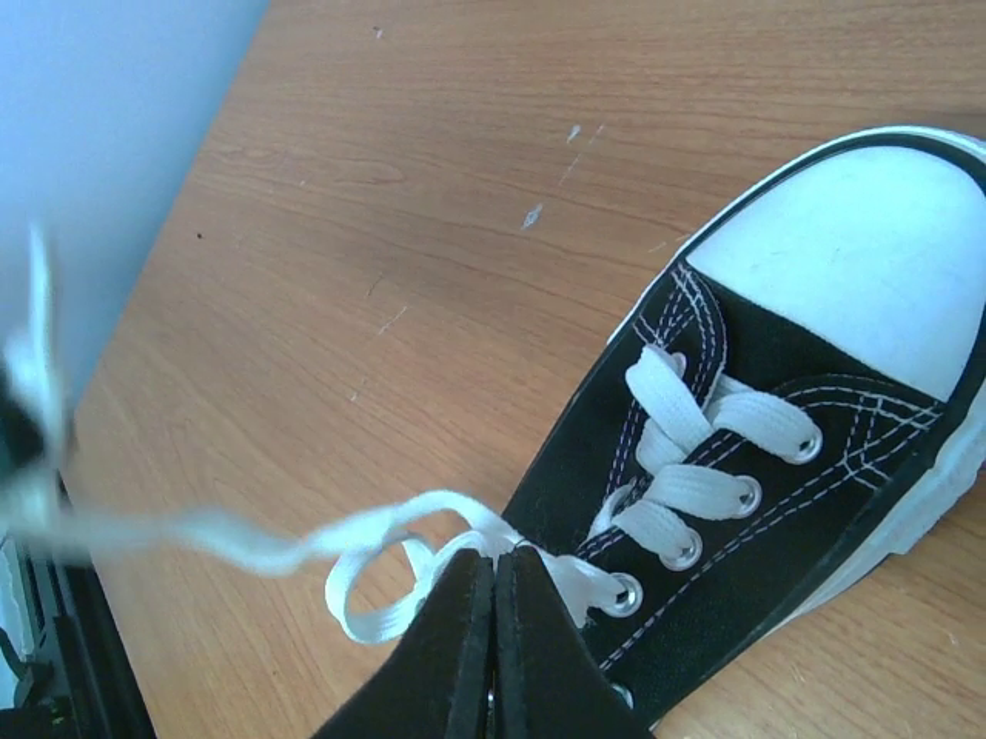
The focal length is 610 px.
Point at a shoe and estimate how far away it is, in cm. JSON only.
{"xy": [775, 424], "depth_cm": 12.3}
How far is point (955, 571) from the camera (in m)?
0.14
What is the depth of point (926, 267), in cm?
12.0
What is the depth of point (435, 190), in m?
0.30
